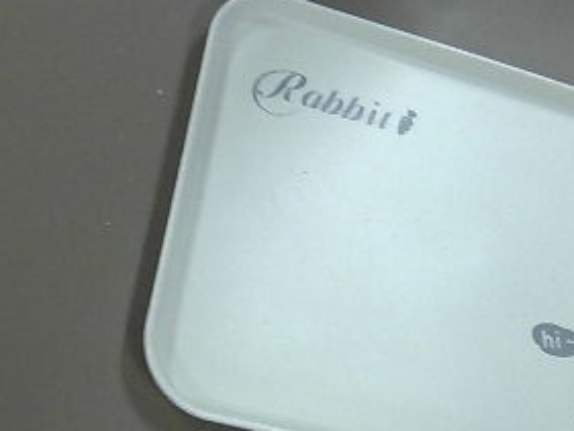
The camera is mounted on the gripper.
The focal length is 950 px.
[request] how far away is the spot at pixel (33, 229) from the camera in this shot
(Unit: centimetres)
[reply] 40cm.
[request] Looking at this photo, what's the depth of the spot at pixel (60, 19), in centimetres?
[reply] 45cm.
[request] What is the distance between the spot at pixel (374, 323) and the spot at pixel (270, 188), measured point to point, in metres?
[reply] 0.08m.
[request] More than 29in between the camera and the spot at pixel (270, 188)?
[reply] No.
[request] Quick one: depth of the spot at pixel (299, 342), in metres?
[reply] 0.43m.
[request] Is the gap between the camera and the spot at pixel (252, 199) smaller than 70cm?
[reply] Yes.
